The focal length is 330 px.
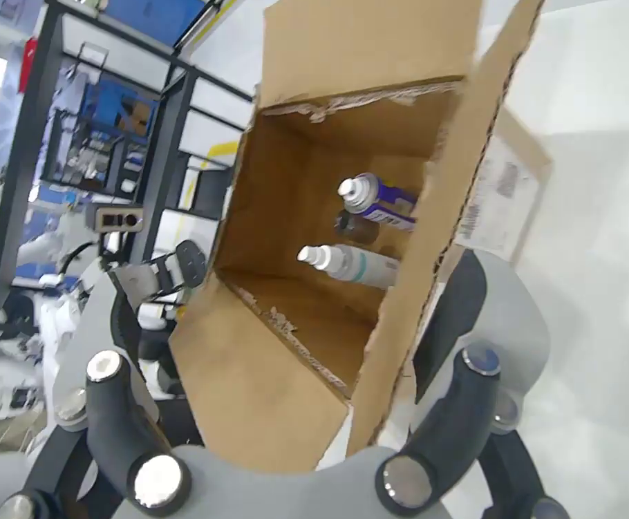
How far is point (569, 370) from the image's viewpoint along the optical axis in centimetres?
27.4

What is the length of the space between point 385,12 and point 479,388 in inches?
11.28

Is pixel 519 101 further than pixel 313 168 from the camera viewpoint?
No

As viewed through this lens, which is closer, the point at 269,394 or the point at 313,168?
the point at 269,394

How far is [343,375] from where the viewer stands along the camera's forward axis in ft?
0.895

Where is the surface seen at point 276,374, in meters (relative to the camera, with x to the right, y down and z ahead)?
(-0.035, 0.103, 0.298)

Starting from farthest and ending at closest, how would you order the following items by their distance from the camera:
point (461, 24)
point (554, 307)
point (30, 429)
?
1. point (30, 429)
2. point (554, 307)
3. point (461, 24)

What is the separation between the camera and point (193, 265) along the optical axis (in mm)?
391

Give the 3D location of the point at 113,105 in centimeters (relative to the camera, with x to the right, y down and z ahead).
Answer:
(-217.8, -163.3, 334.9)

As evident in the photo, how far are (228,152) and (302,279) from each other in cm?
188.6

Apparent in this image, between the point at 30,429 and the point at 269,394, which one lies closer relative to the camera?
the point at 269,394

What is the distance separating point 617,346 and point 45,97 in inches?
47.15

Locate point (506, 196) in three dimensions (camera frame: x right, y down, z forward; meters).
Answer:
(0.156, -0.049, 0.273)

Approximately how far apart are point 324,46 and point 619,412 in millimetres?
390

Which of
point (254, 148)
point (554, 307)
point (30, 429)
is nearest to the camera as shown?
point (554, 307)

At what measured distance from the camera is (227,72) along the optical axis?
7.867 ft

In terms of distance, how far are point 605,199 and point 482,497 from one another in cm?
28.0

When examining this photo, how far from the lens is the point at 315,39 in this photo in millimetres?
323

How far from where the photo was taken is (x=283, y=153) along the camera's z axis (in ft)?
1.546

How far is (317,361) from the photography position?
11.23 inches

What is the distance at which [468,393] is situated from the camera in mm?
67

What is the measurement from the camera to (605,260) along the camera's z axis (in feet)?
0.864

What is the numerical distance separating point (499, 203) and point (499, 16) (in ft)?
3.209
